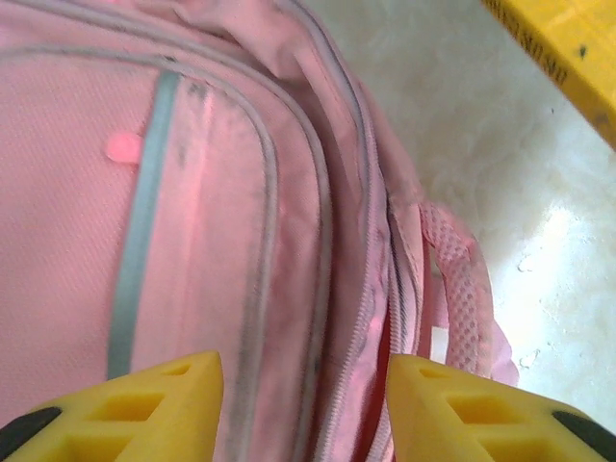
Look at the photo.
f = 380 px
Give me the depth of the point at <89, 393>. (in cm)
7.0 cm

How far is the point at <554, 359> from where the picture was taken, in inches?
7.9 in

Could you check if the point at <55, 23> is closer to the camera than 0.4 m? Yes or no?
Yes

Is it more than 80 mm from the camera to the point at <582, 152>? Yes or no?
Yes

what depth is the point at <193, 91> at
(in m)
0.160 m

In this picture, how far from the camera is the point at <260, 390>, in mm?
149 mm

